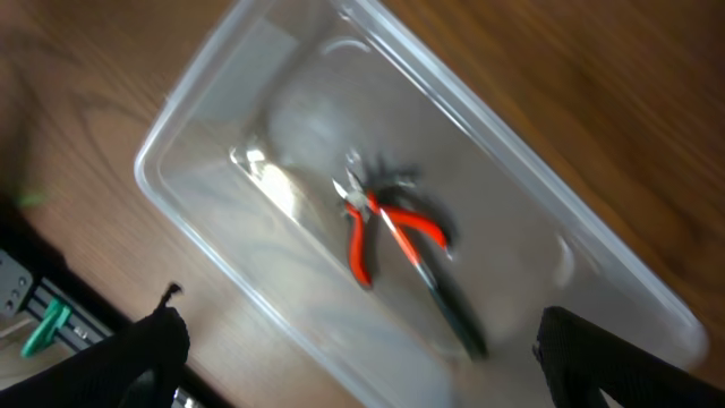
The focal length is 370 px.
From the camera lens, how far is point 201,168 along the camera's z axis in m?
0.34

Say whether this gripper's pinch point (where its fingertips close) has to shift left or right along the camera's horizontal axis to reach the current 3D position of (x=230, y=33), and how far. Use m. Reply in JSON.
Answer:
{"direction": "left", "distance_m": 0.073}

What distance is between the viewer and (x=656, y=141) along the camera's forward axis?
26.7 cm

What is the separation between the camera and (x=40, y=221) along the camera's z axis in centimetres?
39.0

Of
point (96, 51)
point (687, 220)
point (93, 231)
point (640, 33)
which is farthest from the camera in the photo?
point (93, 231)

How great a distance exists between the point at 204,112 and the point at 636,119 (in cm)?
30.6

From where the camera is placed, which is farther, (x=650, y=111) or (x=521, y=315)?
(x=521, y=315)

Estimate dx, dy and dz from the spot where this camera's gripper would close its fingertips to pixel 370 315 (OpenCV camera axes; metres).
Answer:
(0.011, 0.071, 0.248)

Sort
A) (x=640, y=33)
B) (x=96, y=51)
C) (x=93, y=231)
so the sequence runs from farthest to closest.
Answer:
(x=93, y=231) → (x=96, y=51) → (x=640, y=33)

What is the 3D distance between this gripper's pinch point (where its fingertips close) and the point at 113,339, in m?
0.05

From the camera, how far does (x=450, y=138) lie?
0.29 m

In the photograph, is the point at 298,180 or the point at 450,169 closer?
the point at 450,169

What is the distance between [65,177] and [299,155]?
253mm

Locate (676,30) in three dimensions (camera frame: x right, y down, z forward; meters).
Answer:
(0.217, -0.118, 0.249)

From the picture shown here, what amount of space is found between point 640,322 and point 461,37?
27.1cm

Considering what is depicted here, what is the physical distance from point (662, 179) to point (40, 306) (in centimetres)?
59.4

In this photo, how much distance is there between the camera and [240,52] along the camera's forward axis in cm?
22.9

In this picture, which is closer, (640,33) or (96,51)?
(640,33)

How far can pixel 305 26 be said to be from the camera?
29.4 centimetres

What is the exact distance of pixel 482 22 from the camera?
270mm

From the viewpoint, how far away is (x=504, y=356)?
0.33m

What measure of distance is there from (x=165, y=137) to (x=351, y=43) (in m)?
0.15

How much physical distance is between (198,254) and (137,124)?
0.14 m

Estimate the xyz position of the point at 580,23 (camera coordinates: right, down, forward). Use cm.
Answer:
(15.7, -12.7, 25.8)

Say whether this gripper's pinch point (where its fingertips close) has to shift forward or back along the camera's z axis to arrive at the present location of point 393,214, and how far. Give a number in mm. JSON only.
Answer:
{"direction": "forward", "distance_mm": 198}

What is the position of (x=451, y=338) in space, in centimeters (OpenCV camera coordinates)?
(8.4, 12.3, 33.3)

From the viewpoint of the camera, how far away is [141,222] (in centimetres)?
36.6
